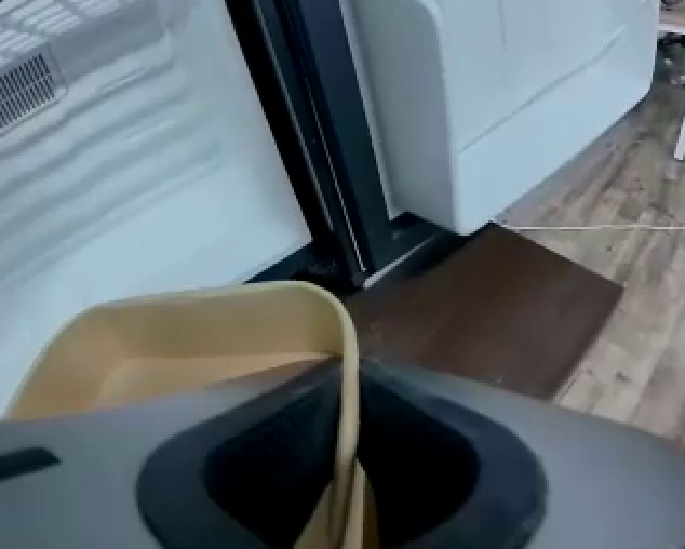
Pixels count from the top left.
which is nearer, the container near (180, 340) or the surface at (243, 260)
the container near (180, 340)
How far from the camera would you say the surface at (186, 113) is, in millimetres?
323 mm
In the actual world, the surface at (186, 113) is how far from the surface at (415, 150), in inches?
11.8 in
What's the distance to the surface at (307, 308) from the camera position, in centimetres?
13.4 cm
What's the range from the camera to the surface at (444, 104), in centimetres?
12.0 cm
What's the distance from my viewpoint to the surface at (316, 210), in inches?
9.2 in
